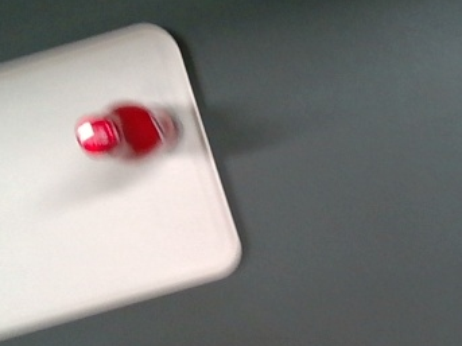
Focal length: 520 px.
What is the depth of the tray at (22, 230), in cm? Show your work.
Physical size ≈ 27.4 cm
Edge pixels: (2, 64), (76, 318)
Size in the image = √((76 − 2)² + (318 − 64)²) = 265 px
Distance = focal length × physical size / size in the image = 520 × 27.4 / 265 = 53.8 cm
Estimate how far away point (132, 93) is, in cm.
52.3
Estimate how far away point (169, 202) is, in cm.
55.1
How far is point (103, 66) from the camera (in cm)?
51.6
